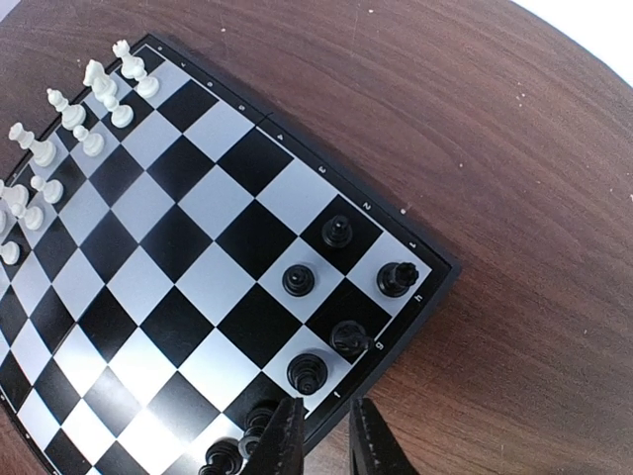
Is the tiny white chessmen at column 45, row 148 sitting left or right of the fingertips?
Left

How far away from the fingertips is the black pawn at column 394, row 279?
7.3 cm

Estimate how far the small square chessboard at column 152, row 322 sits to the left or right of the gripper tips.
Left: 9.1 cm

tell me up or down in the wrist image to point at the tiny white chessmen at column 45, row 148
Up

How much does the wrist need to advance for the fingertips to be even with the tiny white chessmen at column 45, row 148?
11.8 cm

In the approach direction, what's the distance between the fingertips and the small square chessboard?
6.4 cm

